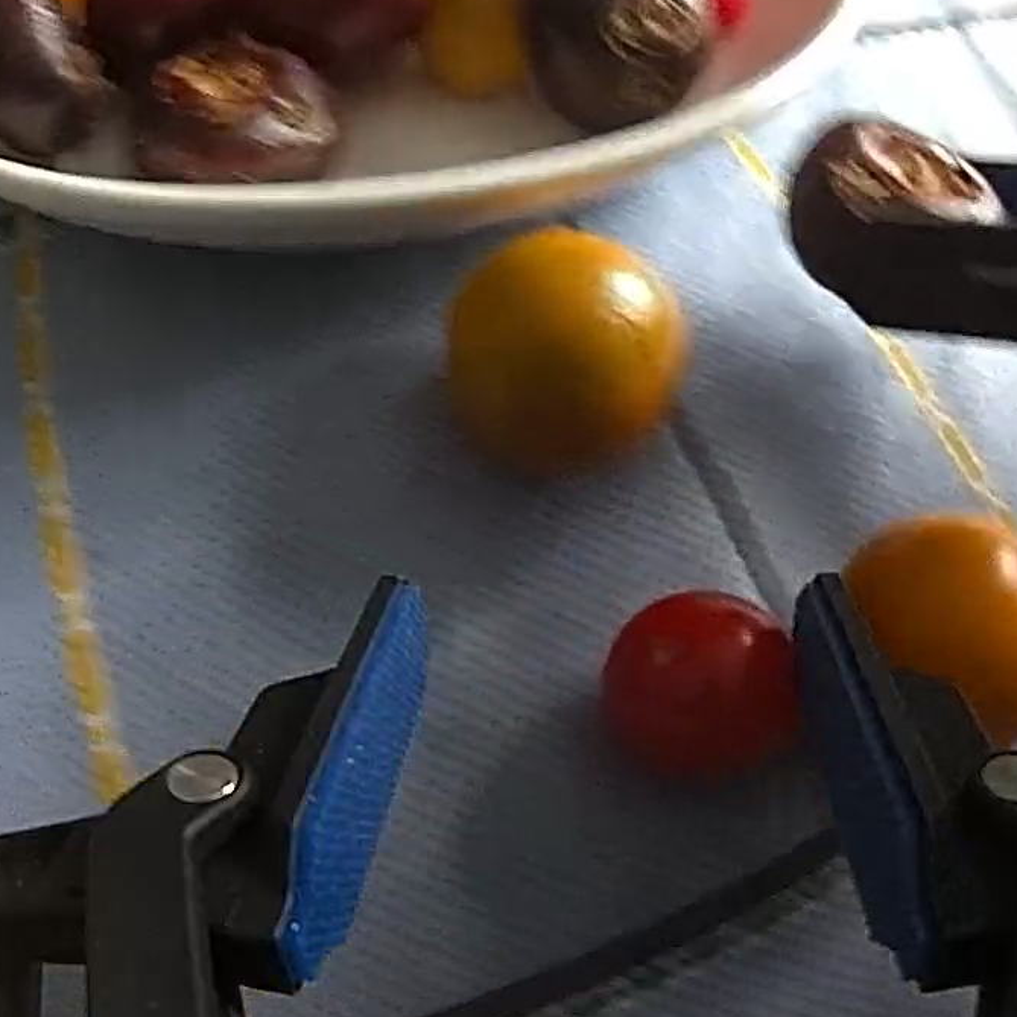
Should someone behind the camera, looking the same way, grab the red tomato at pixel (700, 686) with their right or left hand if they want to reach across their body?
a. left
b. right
a
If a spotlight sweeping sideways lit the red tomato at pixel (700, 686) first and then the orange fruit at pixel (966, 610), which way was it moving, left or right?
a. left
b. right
b
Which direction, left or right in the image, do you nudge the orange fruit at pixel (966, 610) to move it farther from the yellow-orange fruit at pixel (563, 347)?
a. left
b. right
b
